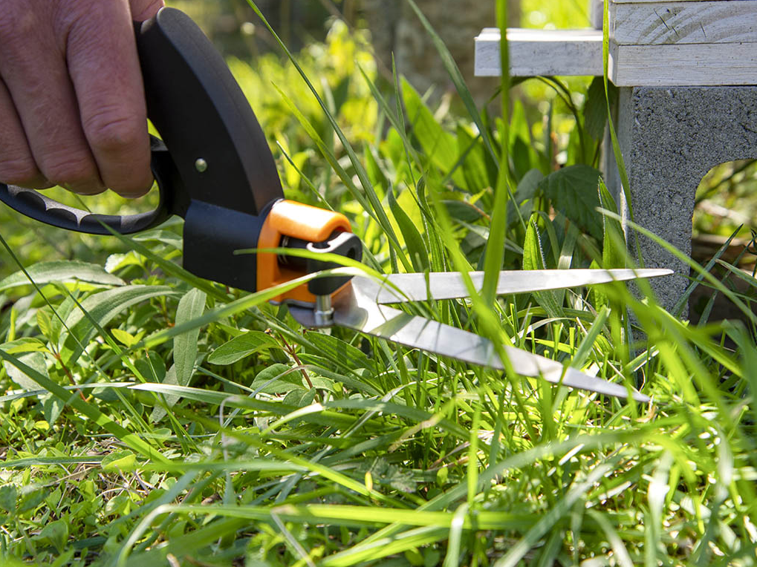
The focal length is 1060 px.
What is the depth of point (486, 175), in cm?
74.6
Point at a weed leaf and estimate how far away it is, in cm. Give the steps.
Pixel: (576, 196)
Endpoints: (559, 169), (602, 237)
Size in the image = √((602 − 559)² + (237 − 169)²) = 80 px
True size ≈ 4.6 cm
Depth = focal length × true size ÷ size in the image = 1060 × 4.6 ÷ 80 = 61.0 cm
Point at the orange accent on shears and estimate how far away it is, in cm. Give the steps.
Pixel: (295, 228)
Endpoints: (264, 289), (313, 205)
Size in the image = √((313 − 264)² + (289 − 205)²) = 97 px
True size ≈ 4.2 cm
Depth = focal length × true size ÷ size in the image = 1060 × 4.2 ÷ 97 = 45.9 cm
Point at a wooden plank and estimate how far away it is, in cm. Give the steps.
Pixel: (541, 53)
Endpoints: (476, 53), (602, 53)
Size in the image = 602 − 476 = 126 px
True size ≈ 7.4 cm
Depth = focal length × true size ÷ size in the image = 1060 × 7.4 ÷ 126 = 62.3 cm
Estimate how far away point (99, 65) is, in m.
0.465
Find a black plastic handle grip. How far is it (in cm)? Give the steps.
Pixel: (189, 136)
Endpoints: (68, 228), (240, 87)
Size in the image = √((240 − 68)² + (228 − 87)²) = 222 px
True size ≈ 9.9 cm
Depth = focal length × true size ÷ size in the image = 1060 × 9.9 ÷ 222 = 47.3 cm
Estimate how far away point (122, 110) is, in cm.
46.7
